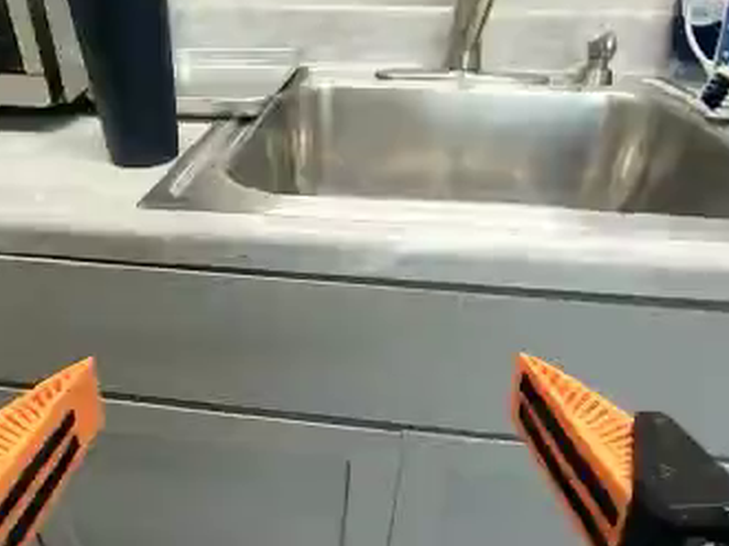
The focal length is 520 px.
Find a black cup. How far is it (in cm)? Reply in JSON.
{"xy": [117, 7], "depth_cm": 44.0}
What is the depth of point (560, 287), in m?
0.38
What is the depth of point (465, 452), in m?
0.46
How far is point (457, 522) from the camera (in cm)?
50.5
